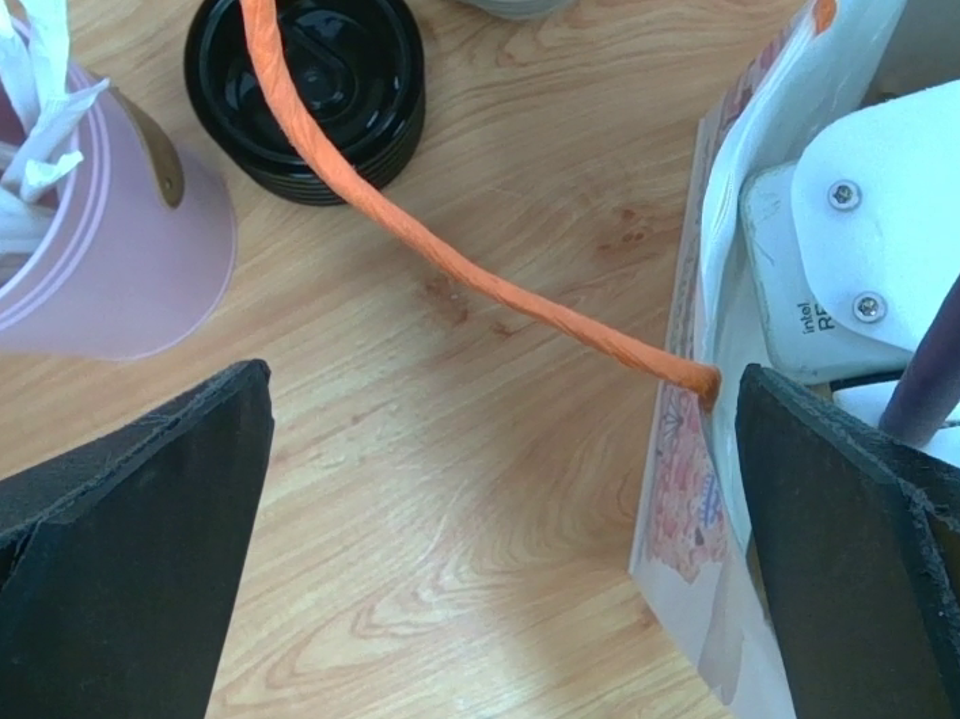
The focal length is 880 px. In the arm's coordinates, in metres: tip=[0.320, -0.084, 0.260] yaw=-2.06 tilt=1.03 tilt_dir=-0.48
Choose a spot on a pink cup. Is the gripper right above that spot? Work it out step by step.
Pink cup: at (117, 286)
Going straight down, the gripper lands at: (509, 405)
Offset right in the image ≈ -0.135 m
Offset up in the image ≈ 0.038 m
Image right, in the arm's axes = (cos(yaw), sin(yaw)) = (cos(-2.06), sin(-2.06)) = (-0.470, -0.883)
Image up, in the arm's axes = (-sin(yaw), cos(yaw)) = (0.883, -0.470)
Move = offset right · image right + offset up · image up = -0.135 · (-0.470, -0.883) + 0.038 · (0.883, -0.470) = (0.097, 0.101) m
New position = tip + move = (0.320, -0.084) + (0.097, 0.101) = (0.417, 0.017) m
Distance to move = √(0.097² + 0.101²) = 0.140 m
Lined up (within 0.02 m)? 0.140 ≥ 0.02, so no
